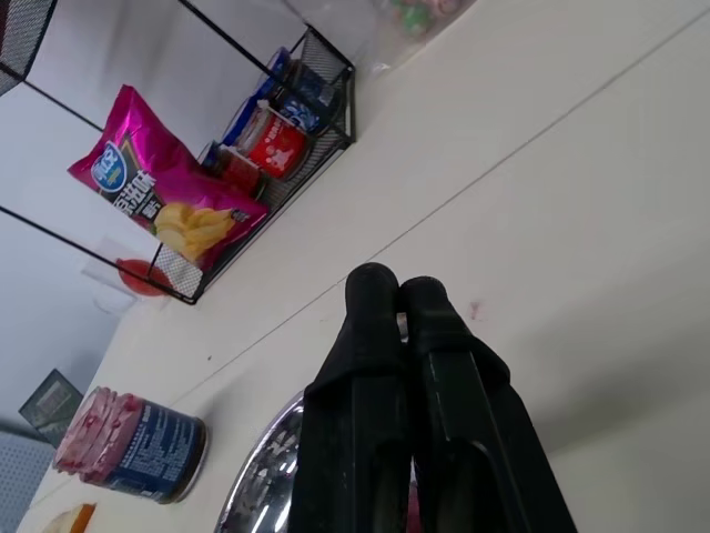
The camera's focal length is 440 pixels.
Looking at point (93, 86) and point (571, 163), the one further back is point (93, 86).
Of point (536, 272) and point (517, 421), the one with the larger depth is point (536, 272).
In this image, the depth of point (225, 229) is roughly 49.2 centimeters.
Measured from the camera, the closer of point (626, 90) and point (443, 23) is point (626, 90).
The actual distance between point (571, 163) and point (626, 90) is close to 3.7 centimeters.
